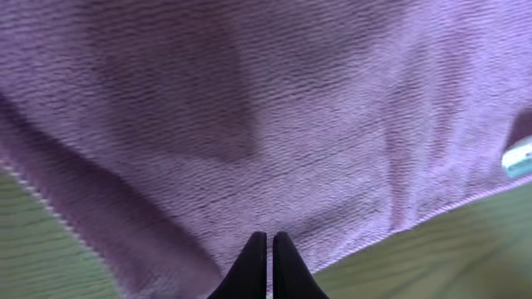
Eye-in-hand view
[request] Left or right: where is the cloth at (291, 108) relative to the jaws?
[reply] I'm going with right.
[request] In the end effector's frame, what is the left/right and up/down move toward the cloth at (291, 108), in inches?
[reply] Move 0.4 in right and 1.4 in up.
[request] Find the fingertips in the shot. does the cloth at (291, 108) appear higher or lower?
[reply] The cloth at (291, 108) is higher in the shot.
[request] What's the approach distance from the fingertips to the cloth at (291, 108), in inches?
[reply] The cloth at (291, 108) is 1.8 in ahead.
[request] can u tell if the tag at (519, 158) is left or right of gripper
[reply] From what I can see, right.
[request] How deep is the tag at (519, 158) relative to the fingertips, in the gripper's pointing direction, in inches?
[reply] Around 3.2 in forward.
